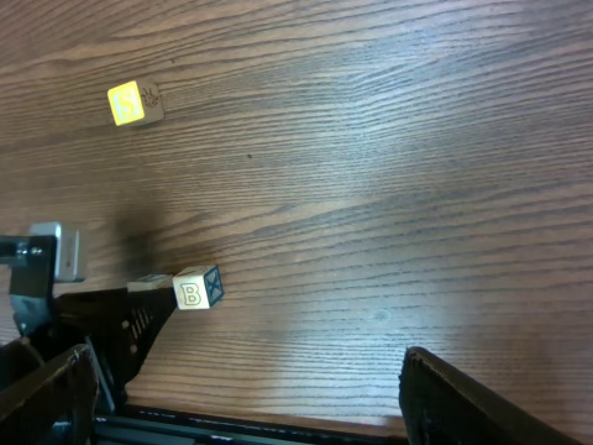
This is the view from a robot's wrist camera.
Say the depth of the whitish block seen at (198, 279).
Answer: approximately 332mm
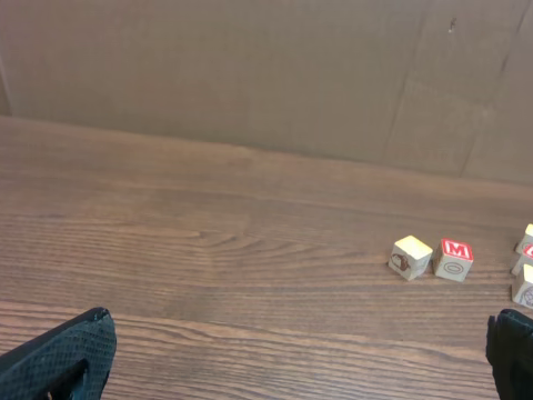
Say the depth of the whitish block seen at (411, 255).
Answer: approximately 362mm
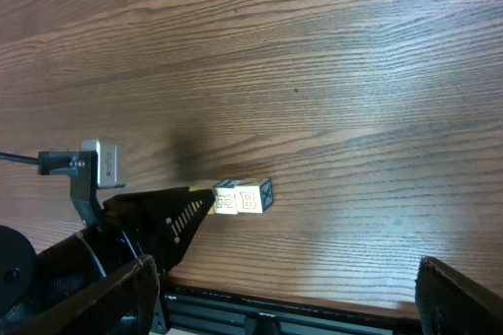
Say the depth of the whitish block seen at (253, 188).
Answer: approximately 331mm
